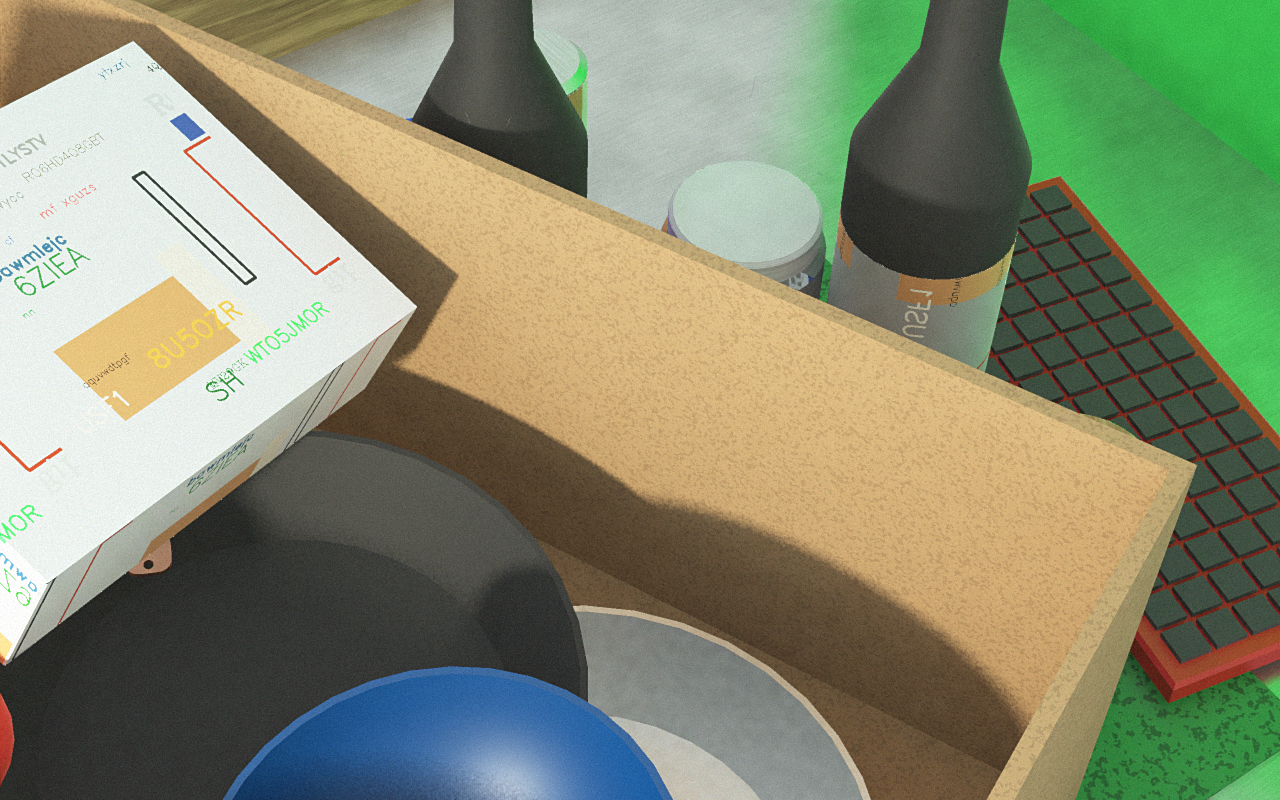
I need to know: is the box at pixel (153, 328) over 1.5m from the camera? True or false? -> false
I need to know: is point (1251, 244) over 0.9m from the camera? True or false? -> true
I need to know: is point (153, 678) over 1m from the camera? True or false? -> false
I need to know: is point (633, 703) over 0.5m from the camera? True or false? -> true
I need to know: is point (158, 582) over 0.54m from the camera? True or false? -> true
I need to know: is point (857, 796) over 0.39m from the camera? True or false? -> true
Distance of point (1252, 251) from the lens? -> approx. 1.110m
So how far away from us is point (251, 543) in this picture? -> approx. 0.875m
